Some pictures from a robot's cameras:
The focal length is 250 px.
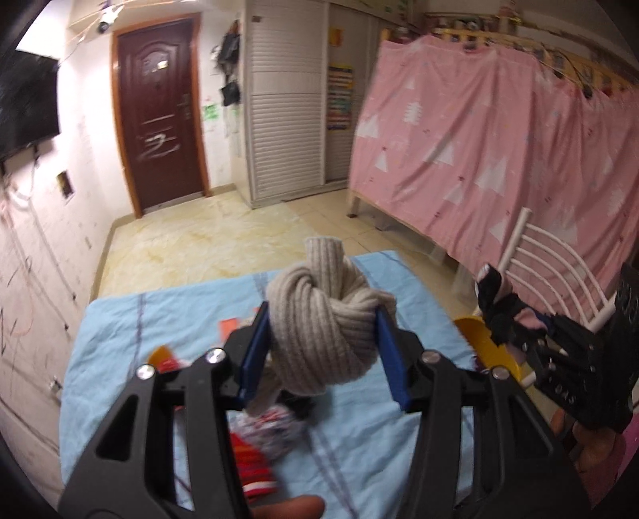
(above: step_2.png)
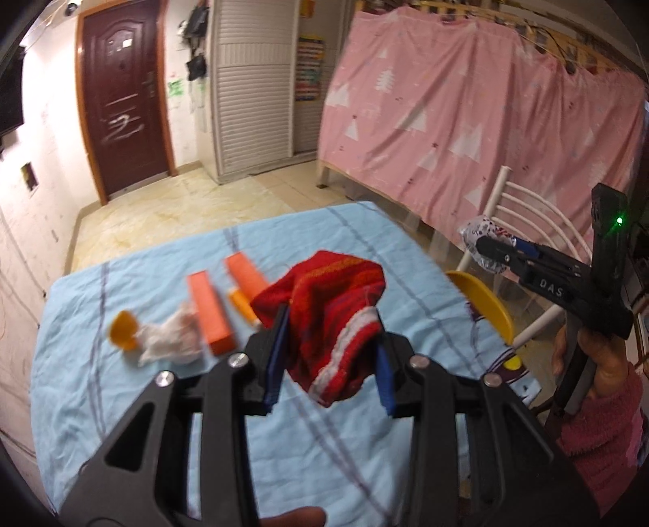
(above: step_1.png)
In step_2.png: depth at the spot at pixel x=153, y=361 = 0.204 meters
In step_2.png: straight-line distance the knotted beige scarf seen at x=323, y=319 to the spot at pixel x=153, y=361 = 0.229 meters
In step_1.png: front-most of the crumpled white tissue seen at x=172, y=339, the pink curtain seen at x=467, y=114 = The crumpled white tissue
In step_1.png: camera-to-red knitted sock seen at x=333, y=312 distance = 0.103 meters
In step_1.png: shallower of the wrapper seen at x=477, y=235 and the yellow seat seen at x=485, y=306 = The wrapper
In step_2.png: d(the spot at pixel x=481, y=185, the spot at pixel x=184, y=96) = 2.541 meters
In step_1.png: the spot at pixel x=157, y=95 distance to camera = 1.526 meters
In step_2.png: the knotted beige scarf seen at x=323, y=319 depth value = 0.106 meters
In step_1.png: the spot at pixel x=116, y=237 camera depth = 1.365 meters
